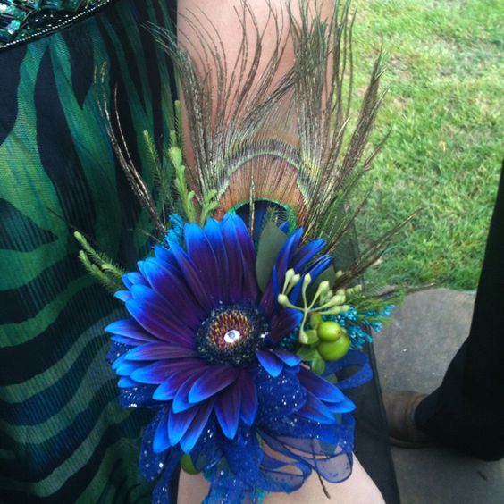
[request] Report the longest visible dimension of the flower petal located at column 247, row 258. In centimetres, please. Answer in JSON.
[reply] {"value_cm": 3.4}
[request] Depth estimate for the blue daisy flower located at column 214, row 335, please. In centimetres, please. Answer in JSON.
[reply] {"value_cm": 36.0}
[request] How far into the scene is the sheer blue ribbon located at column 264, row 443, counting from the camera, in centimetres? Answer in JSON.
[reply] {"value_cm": 36.0}
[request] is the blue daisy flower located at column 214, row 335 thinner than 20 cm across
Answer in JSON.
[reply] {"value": true}
